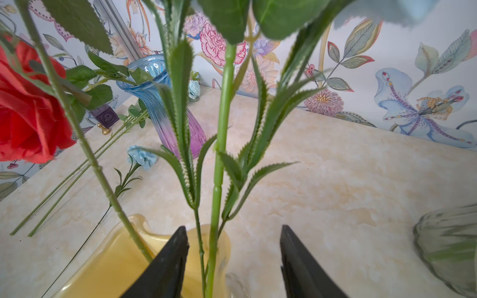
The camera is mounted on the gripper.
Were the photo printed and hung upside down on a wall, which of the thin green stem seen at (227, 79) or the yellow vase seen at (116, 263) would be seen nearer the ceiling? The yellow vase
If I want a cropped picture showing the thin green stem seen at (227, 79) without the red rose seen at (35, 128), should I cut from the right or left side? Left
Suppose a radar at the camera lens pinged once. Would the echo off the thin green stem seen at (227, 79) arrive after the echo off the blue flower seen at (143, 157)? No
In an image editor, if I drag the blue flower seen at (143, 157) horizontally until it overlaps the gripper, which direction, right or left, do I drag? Right
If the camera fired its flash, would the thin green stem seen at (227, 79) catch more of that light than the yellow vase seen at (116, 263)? Yes
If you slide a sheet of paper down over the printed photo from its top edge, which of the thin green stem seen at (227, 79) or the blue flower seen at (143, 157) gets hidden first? The thin green stem
